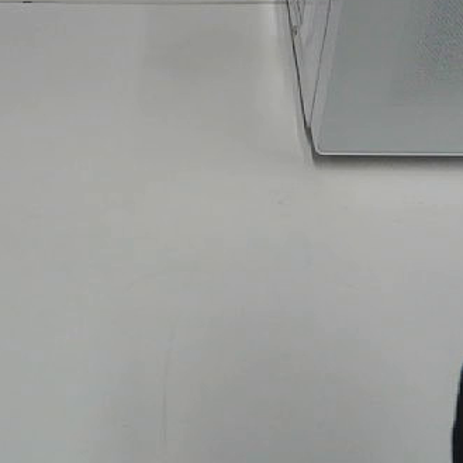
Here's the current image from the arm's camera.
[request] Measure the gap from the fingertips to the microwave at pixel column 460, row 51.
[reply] 40.4 centimetres
